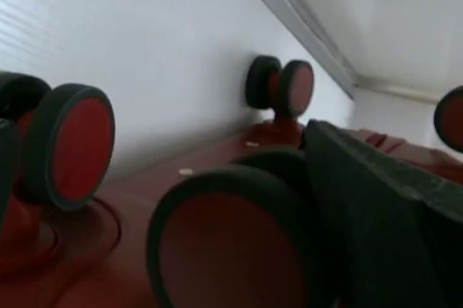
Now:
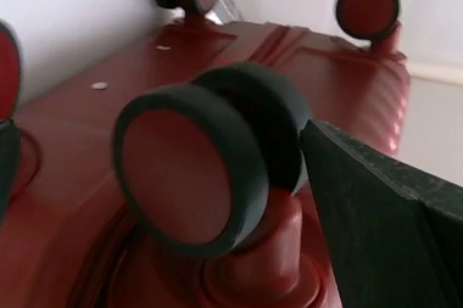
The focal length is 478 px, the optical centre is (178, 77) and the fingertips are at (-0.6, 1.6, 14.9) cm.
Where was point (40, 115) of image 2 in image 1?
[126, 192]
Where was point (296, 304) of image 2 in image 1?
out of view
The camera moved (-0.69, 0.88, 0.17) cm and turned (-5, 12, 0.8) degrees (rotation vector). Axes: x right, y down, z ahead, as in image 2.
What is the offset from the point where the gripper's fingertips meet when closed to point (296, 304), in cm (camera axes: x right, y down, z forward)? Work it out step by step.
In image 1: out of view, so can't triangulate
Estimated depth: about 14.7 cm
Right of the camera = (x - centre x) * depth / focal length = (296 - 178) * 14.7 / 478 = 3.6 cm
Down from the camera = (y - centre y) * depth / focal length = (304 - 77) * 14.7 / 478 = 7.0 cm
From the fingertips = (right, down, depth) - fingertips = (3.6, 7.0, 14.7) - (-0.6, 1.6, 14.9) = (4.2, 5.4, -0.2) cm
Between the fingers? no
